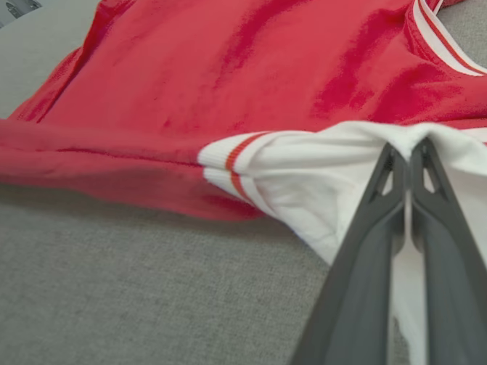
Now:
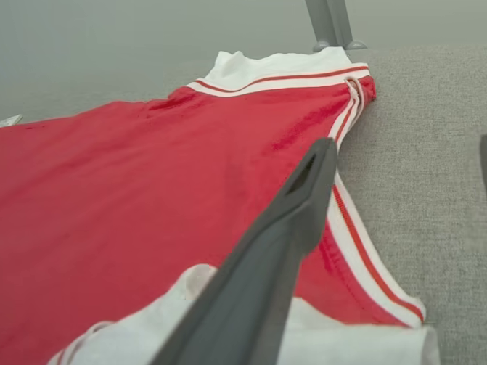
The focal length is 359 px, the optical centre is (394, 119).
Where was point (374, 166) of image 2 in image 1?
hidden
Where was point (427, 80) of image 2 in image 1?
out of view
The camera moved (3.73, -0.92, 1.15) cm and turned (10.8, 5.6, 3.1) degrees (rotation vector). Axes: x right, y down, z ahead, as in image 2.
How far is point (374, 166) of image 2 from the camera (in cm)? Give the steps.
Same point in image 1: hidden, so can't triangulate
Estimated depth ≈ 22.0 cm
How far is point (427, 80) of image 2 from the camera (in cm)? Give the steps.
Same point in image 1: out of view, so can't triangulate
Estimated depth ≈ 29.8 cm
